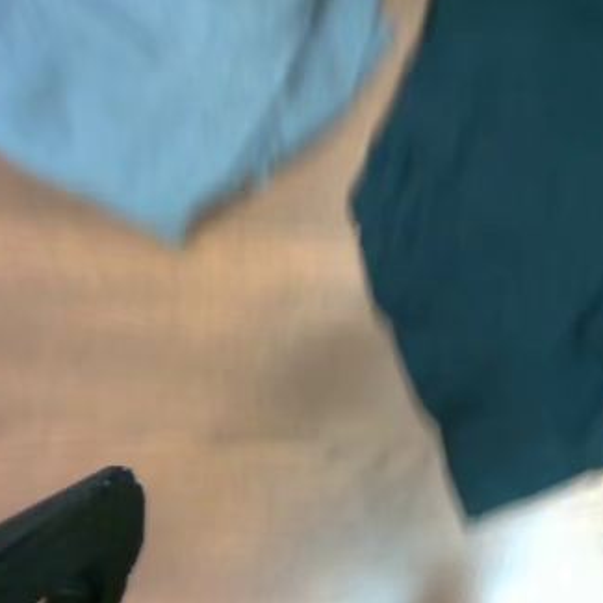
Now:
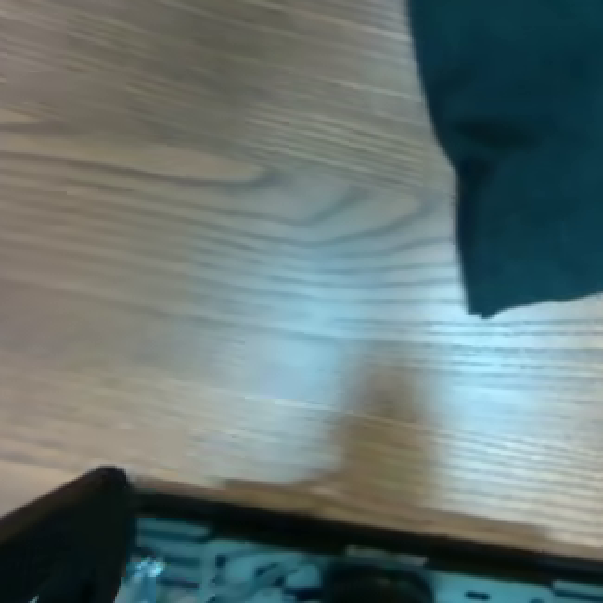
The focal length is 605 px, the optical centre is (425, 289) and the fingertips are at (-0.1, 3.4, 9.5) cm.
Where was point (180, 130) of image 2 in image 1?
[285, 435]
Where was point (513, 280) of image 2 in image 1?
[489, 490]
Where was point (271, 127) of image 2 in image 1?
[335, 424]
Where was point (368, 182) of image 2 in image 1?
[392, 445]
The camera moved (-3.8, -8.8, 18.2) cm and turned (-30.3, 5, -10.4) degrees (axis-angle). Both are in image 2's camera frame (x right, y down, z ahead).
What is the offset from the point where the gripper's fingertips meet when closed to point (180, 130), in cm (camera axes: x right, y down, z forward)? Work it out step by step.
In image 1: (285, 435)
Lens distortion: small
Corrected for the turn = (285, 435) rotated by (30.3, -5, 10.4) degrees = (228, 73)
Disparity in y = 73 − 130 = -57 px
Pixels from centre = 73 − 289 = -216 px
Depth = (focal length × move down − pixels from centre × move ahead) ÷ disparity = (605 × (-8.8) − (-216) × 18.2) ÷ (-57) = (-5324 − (-3931.2)) ÷ (-57) = -1392.8 ÷ (-57) = 24.4 cm
Right of the camera = (x − centre x) × depth ÷ focal length = (180 − 425) × 24.4 ÷ 605 = -9.9 cm
Down from the camera = (y − centre y) × depth ÷ focal length = (130 − 289) × 24.4 ÷ 605 = -6.4 cm
Offset = (right, down, depth) − fingertips = (-9.9, -6.4, 24.4) − (-0.1, 3.4, 9.5) = (-9.8, -9.8, 14.9) cm
Between the fingers? no
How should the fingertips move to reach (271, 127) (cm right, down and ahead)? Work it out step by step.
In image 1: (335, 424)
Lens distortion: small
Corrected for the turn = (335, 424) rotated by (30.3, -5, 10.4) degrees = (282, 72)
Disparity in y = 72 − 127 = -55 px
Pixels from centre = 72 − 289 = -217 px
Depth = (focal length × move down − pixels from centre × move ahead) ÷ disparity = (605 × (-8.8) − (-217) × 18.2) ÷ (-55) = (-5324 − (-3949.4)) ÷ (-55) = -1374.6 ÷ (-55) = 25.0 cm
Right of the camera = (x − centre x) × depth ÷ focal length = (271 − 425) × 25.0 ÷ 605 = -6.4 cm
Down from the camera = (y − centre y) × depth ÷ focal length = (127 − 289) × 25.0 ÷ 605 = -6.7 cm
Offset = (right, down, depth) − fingertips = (-6.4, -6.7, 25.0) − (-0.1, 3.4, 9.5) = (-6.3, -10.1, 15.5) cm
Between the fingers? no
